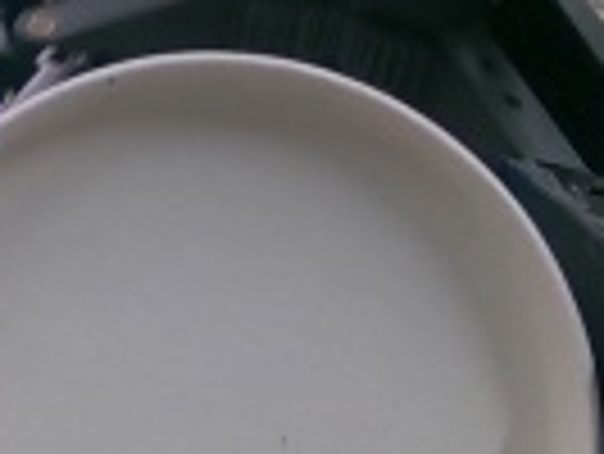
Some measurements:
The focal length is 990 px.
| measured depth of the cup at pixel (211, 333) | 8cm |
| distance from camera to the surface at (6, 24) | 19cm |
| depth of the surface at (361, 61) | 19cm |
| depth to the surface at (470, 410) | 8cm |
